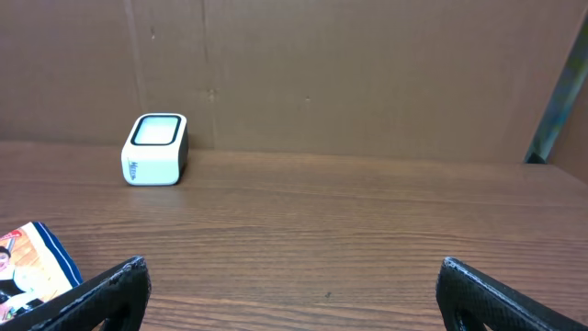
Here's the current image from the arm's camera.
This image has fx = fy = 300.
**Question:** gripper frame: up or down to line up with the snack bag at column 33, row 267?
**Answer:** Shift down.

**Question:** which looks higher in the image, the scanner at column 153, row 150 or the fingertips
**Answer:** In the image, the scanner at column 153, row 150 appears higher than the fingertips.

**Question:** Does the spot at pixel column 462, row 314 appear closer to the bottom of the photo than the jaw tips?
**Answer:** Yes.

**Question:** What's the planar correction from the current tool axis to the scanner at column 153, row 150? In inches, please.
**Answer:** Shift 8.8 inches to the left and 4.2 inches down.

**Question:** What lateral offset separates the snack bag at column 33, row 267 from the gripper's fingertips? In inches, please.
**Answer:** Estimate: 9.6 inches to the left.

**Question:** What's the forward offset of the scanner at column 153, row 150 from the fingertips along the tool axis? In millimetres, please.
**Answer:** 369 millimetres from the fingertips.

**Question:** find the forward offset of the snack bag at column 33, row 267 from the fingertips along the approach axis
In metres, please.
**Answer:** 0.138 metres in the pointing direction.

